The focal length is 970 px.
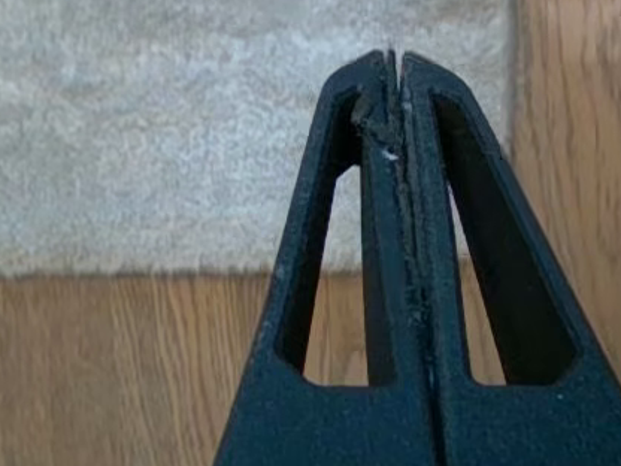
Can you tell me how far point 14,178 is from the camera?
555mm

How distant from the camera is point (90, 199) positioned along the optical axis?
1.819 feet

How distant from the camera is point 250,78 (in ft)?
1.738

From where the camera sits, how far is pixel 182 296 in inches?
22.72

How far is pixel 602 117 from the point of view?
21.32 inches

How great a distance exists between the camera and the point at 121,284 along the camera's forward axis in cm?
57.6

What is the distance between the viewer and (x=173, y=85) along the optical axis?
0.535 m

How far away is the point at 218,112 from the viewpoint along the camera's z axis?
0.536 metres

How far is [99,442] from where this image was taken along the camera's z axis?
0.604 m
